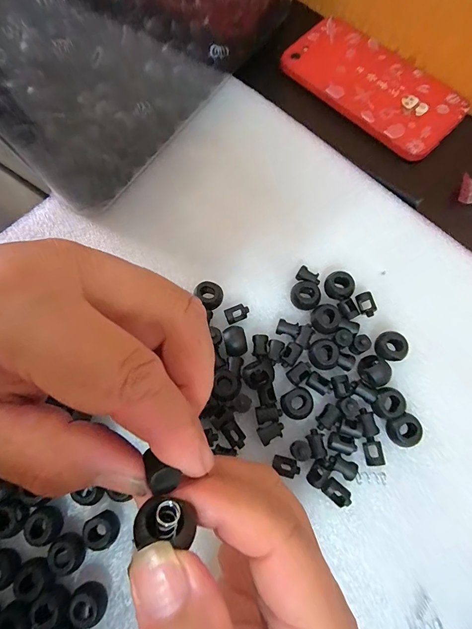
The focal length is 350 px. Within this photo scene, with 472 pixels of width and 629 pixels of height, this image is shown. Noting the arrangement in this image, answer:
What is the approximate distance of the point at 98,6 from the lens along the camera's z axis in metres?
0.260

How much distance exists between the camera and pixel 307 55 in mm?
278

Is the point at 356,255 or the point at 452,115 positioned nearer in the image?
the point at 356,255

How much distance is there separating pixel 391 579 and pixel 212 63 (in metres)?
0.339

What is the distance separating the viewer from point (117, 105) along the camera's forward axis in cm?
22.1

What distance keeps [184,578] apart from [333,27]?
14.84 inches

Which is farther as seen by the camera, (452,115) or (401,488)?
(452,115)

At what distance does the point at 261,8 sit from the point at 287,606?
35.2 cm

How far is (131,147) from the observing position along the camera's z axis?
22.7cm

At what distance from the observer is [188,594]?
9.1cm

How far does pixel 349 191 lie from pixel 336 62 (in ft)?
0.388

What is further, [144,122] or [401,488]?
[144,122]

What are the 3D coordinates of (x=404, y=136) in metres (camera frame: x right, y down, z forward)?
(0.123, -0.130, 0.253)

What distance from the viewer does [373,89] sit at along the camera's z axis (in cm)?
26.7

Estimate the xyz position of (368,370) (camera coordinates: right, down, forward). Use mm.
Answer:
(73, 31, 191)

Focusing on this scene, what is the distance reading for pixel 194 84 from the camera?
0.251 m

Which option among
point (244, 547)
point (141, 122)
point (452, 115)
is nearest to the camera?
point (244, 547)

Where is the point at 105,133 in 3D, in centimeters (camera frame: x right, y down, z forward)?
(-8.1, -11.2, 21.3)

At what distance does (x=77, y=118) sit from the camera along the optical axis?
21.0cm

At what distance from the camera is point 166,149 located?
0.250 metres

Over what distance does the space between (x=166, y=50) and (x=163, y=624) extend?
12.10 inches

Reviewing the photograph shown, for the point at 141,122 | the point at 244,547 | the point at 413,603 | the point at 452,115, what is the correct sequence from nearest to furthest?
the point at 244,547 → the point at 413,603 → the point at 141,122 → the point at 452,115

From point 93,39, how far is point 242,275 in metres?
0.194
